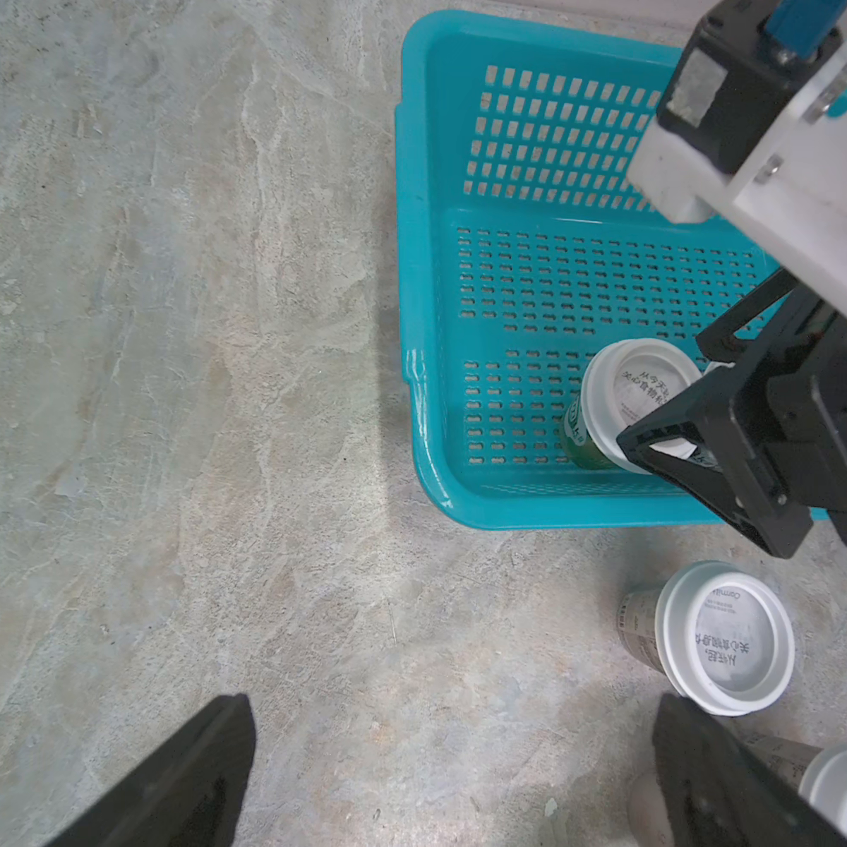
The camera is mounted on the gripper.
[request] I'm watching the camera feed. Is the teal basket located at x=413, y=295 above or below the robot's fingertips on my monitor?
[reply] Above
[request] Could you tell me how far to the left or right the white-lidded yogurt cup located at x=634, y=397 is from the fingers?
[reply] Right 9.8 centimeters
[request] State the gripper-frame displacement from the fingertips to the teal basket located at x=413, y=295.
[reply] Left 2.1 centimeters; up 4.6 centimeters; forward 16.1 centimeters
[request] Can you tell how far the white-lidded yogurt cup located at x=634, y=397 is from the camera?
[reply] Approximately 26.3 centimeters
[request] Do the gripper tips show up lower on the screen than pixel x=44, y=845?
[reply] No
